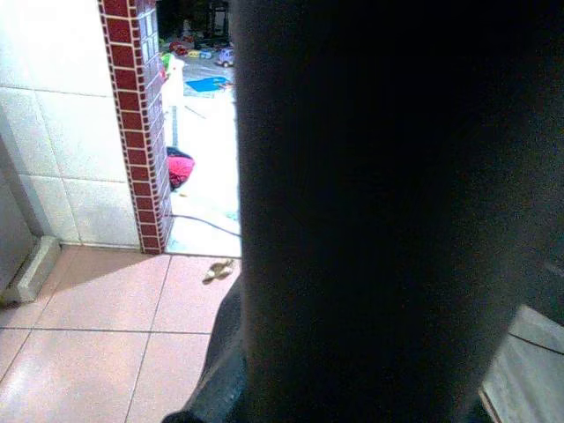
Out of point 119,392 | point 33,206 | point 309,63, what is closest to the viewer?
point 309,63

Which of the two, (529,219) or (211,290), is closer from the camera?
(529,219)

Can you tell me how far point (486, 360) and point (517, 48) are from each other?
0.060 meters

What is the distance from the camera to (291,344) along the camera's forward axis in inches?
2.77

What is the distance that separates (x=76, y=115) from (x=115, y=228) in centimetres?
36.0

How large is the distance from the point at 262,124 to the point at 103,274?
113.6 cm

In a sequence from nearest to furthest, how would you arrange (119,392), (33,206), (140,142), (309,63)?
1. (309,63)
2. (119,392)
3. (140,142)
4. (33,206)

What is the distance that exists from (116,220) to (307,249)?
111.8 centimetres

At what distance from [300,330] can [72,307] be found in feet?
3.530

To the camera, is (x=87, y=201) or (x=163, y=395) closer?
(x=163, y=395)

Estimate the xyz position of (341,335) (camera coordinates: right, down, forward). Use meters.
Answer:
(0.011, 0.025, 0.067)

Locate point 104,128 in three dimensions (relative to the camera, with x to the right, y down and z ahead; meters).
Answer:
(-0.441, -0.189, 0.887)

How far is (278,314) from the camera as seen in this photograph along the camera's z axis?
0.230ft

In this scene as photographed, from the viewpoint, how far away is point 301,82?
0.191ft

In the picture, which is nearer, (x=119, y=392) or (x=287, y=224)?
(x=287, y=224)

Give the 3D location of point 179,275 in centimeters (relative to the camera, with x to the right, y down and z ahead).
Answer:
(-30.8, 21.3, 107.1)

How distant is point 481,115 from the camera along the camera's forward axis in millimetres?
55

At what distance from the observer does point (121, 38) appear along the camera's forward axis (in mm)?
761

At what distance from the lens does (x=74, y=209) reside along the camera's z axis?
104.5 centimetres

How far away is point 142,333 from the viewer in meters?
0.912

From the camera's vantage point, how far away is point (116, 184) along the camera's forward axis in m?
0.980

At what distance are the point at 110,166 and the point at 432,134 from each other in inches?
39.93

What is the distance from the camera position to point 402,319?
0.211 ft
